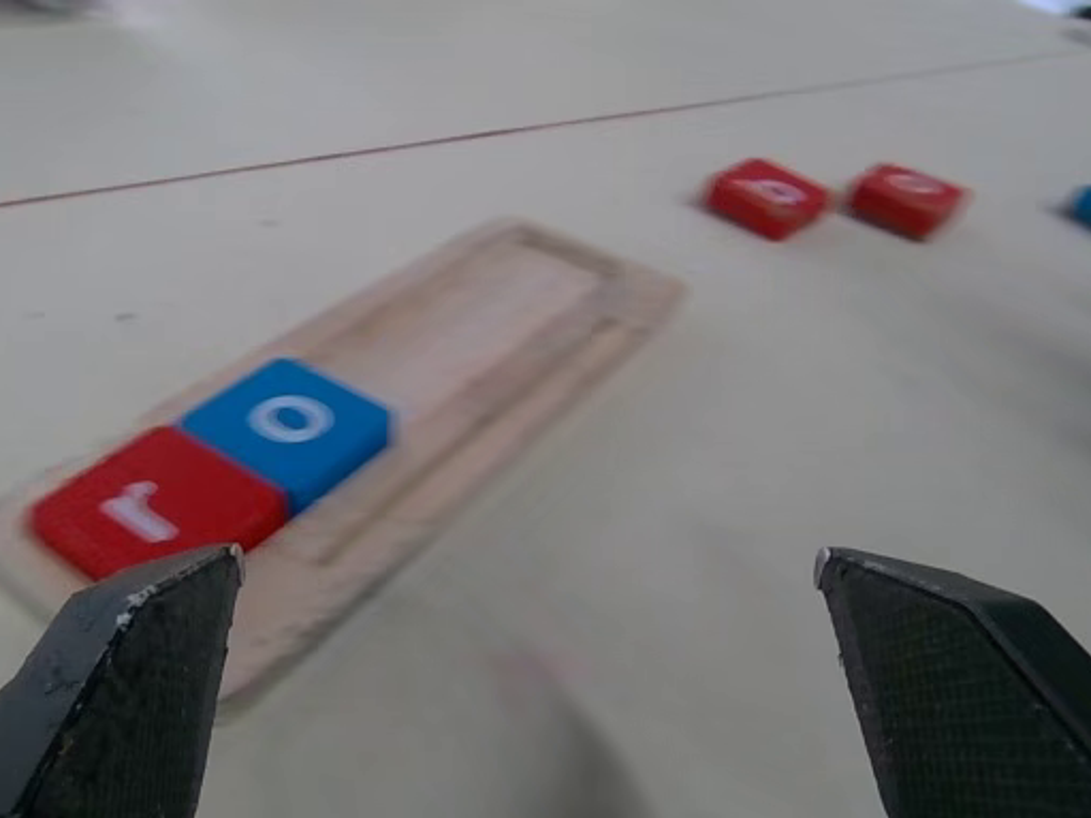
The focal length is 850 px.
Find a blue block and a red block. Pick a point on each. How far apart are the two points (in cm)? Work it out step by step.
Blue block: at (287, 421), depth ≈ 15.6 cm
Red block: at (163, 496), depth ≈ 13.9 cm
Offset across the image ≈ 2.2 cm
Depth offset = 15.6 − 13.9 = 1.7 cm
Distance = √(offset across the image² + depth offset²) = √(2.2² + 1.7²) = 2.8 cm
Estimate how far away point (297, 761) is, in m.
0.12
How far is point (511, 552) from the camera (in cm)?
15.0
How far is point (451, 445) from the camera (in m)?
0.17
